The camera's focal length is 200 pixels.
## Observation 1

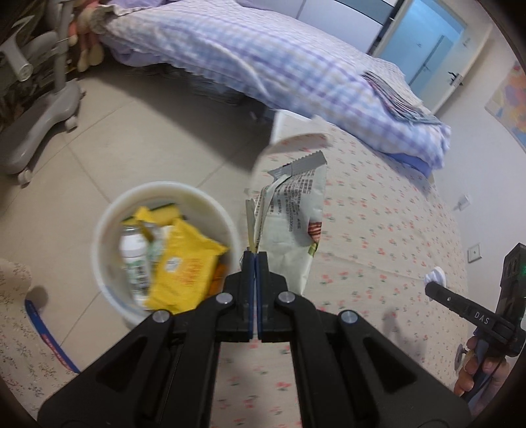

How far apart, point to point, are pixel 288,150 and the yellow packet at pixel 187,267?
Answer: 247 millimeters.
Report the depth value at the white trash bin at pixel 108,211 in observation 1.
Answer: 202 millimeters.
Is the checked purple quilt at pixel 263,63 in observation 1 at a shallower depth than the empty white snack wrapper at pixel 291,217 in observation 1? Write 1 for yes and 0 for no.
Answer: 0
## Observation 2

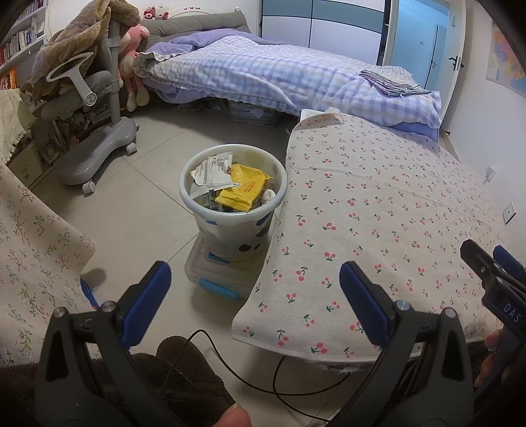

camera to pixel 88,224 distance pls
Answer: 611 millimeters.
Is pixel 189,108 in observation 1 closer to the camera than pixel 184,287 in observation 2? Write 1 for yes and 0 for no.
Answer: 0
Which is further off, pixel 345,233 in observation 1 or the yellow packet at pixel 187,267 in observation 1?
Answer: Pixel 345,233 in observation 1.
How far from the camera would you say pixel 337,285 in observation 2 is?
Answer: 203 millimeters.
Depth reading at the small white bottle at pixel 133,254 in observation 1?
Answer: 207 millimeters.
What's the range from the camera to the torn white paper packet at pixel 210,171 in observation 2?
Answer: 341 millimeters.
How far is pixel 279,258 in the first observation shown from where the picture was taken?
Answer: 129 millimeters.
